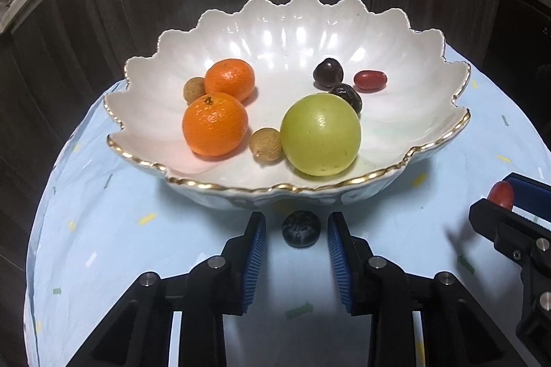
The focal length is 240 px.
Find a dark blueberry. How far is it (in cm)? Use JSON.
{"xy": [302, 226], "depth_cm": 12.3}
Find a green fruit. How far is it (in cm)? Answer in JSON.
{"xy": [321, 127], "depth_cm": 12.1}
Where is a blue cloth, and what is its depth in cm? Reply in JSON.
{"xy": [108, 222], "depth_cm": 13.3}
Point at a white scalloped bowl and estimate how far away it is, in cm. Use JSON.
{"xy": [414, 115], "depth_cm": 15.8}
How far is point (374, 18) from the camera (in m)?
0.220
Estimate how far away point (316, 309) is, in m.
0.103
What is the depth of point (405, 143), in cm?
13.9
